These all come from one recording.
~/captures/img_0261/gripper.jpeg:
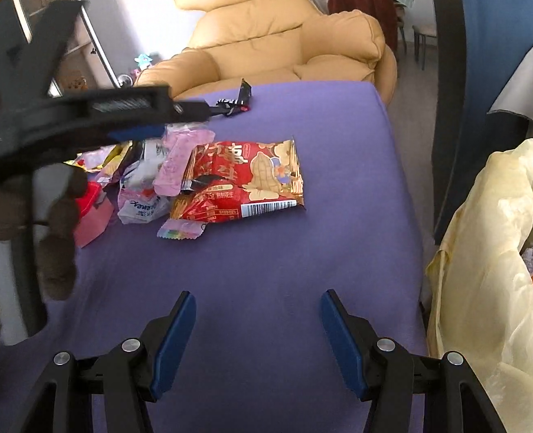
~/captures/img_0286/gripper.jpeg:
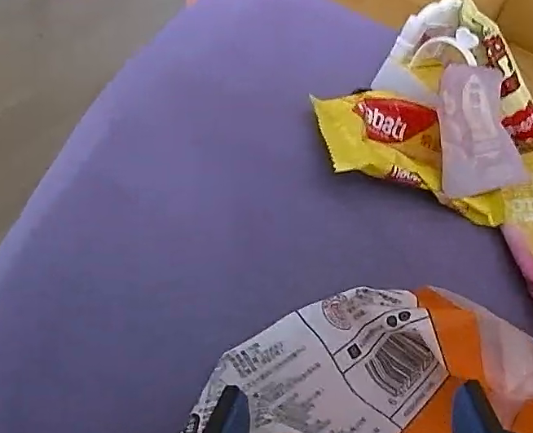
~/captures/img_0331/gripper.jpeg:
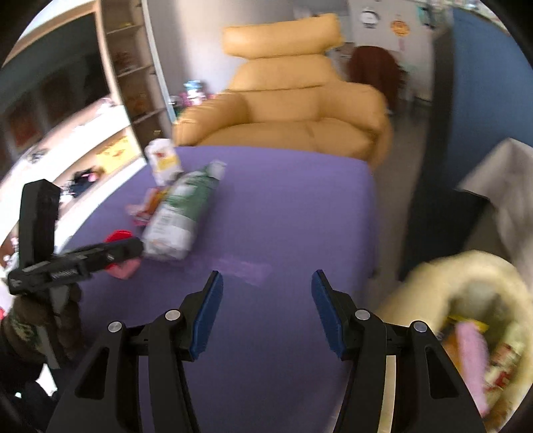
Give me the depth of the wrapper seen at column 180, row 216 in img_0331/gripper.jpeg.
~0.232 metres

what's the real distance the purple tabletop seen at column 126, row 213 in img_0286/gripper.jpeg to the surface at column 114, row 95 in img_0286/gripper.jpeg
~0.082 metres

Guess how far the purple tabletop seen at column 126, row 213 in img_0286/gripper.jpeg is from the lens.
~0.190 metres

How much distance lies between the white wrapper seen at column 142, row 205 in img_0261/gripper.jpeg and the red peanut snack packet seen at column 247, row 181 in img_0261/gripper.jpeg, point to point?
~0.098 metres

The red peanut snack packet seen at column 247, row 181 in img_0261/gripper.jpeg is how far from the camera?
~0.169 metres

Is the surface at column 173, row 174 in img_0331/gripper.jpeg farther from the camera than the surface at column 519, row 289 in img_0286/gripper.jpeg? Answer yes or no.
yes

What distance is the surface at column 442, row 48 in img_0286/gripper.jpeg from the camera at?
~0.283 metres

